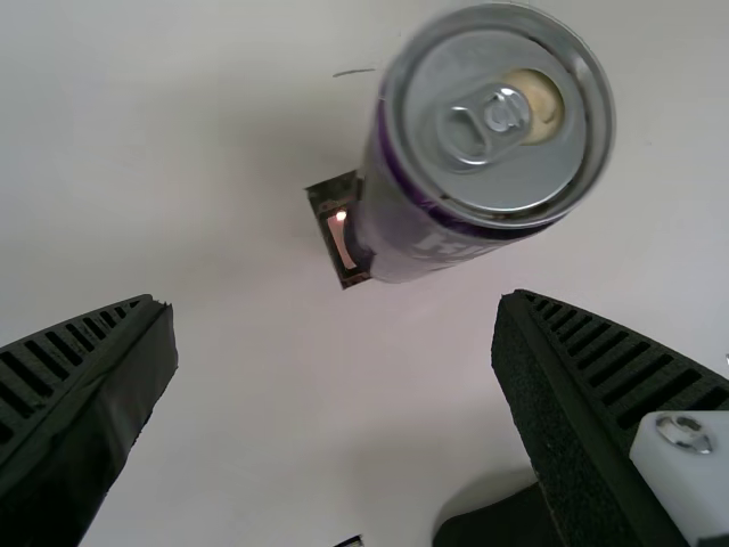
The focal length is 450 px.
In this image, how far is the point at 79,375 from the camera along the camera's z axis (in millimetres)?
83

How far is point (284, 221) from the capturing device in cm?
24.8

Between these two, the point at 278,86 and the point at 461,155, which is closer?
the point at 461,155

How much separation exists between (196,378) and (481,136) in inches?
7.75

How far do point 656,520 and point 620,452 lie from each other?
1.1 centimetres

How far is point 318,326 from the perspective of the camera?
0.245 m

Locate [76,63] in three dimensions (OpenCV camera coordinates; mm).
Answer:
(-159, -112, 243)

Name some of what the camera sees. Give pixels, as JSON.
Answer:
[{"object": "dark-edged window", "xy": [343, 245]}]

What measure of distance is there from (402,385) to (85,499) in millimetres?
186

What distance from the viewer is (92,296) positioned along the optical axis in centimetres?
23.2

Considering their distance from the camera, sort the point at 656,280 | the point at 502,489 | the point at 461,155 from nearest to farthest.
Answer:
the point at 461,155
the point at 502,489
the point at 656,280

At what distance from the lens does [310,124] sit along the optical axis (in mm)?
256

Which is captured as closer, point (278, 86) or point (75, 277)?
point (75, 277)

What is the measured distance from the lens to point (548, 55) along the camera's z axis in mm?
109

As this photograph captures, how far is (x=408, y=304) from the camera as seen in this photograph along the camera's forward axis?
252 millimetres

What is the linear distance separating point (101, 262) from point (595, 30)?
1.080 feet

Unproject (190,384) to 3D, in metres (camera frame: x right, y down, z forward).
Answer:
(-0.092, 0.062, 0.234)

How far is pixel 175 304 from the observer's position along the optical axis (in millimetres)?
237
